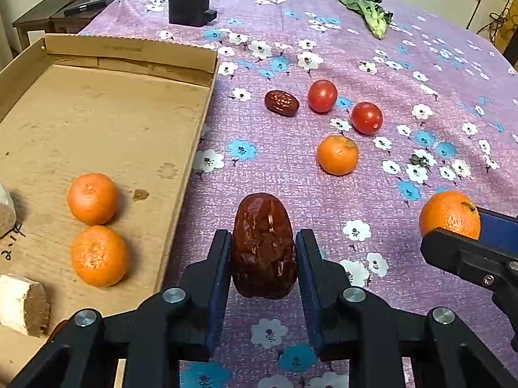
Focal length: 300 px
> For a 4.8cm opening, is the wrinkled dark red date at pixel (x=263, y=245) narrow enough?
Yep.
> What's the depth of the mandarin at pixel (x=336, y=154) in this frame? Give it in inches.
8.7in.
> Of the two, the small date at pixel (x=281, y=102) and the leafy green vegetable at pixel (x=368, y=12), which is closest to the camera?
The small date.
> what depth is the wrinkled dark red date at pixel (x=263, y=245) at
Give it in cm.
10.7cm.
